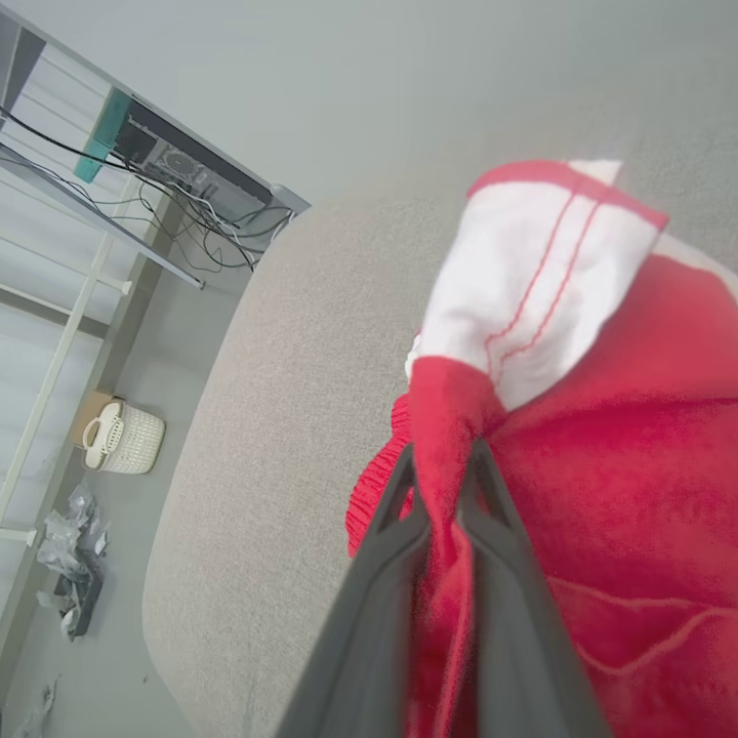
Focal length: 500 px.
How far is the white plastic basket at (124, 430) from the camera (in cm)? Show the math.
Physical size ≈ 19.2 cm
Endpoints: (111, 472), (132, 407)
Size in pixels = sqrt((132 - 111)^2 + (472 - 407)^2) = 68 px
Distance from the camera = focal length * physical size / size in pixels = 500 * 19.2 / 68 = 141.2 cm
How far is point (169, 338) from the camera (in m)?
1.753
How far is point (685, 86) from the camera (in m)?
0.238
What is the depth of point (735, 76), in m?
0.217
